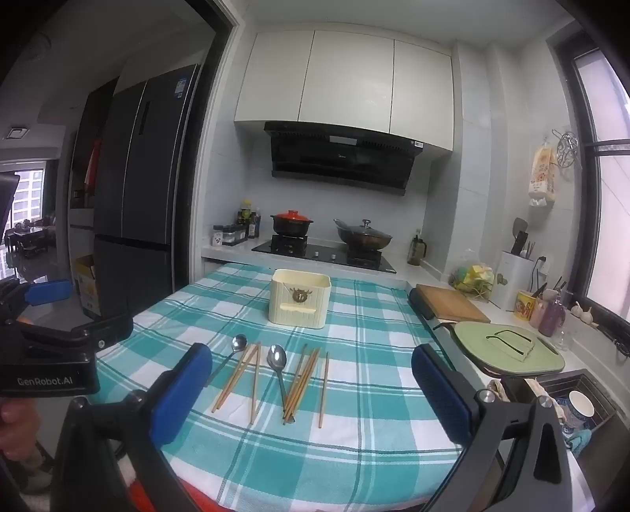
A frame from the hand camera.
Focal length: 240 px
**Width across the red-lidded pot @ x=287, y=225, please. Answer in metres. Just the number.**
0.199

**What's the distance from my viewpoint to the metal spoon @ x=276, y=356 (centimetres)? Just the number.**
47.5

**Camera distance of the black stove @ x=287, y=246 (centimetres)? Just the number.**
132.9

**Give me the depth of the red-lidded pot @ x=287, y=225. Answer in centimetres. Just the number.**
129.7

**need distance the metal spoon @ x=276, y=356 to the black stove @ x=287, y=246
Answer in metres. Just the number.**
0.913

